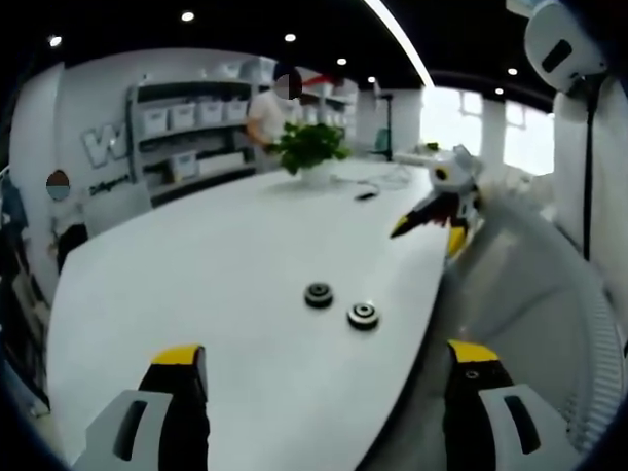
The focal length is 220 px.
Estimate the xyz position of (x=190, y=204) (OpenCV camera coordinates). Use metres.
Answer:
(-0.562, -0.147, 0.877)

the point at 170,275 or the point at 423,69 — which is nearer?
the point at 170,275

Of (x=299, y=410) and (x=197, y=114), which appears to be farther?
(x=197, y=114)

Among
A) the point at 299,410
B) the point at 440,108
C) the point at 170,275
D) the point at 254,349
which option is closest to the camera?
the point at 299,410

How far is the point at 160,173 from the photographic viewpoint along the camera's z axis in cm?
206.9

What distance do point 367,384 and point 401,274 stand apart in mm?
226

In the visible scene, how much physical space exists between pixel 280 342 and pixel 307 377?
0.06 metres

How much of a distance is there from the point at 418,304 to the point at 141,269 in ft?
1.93

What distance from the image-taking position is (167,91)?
1556mm

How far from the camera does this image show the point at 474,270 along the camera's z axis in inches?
10.81

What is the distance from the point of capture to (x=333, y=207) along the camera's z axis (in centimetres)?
71.9

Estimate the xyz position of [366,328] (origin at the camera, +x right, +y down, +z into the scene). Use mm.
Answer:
(68, 122, 263)

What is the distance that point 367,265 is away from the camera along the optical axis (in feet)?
1.32

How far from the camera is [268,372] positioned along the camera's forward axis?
0.21 m

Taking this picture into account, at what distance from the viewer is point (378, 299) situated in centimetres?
31.8

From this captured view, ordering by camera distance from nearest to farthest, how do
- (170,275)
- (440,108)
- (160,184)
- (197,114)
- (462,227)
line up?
(462,227) < (170,275) < (197,114) < (160,184) < (440,108)

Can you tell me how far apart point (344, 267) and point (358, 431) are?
28.6 centimetres

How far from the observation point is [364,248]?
0.47 meters

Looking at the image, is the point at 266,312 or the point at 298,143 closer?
the point at 266,312

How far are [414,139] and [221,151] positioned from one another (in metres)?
4.07

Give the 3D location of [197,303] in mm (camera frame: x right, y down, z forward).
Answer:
(-194, 111, 314)

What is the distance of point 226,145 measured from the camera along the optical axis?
269.2 centimetres

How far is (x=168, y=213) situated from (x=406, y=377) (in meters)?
0.98
